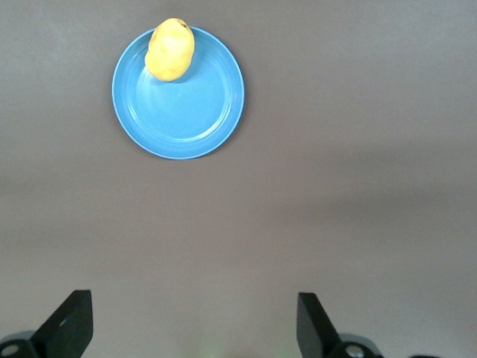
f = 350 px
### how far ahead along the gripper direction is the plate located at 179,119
40.0 cm

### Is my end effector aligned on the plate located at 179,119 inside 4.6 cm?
no

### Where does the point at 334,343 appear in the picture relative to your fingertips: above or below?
below

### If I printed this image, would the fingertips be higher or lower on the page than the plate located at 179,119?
lower

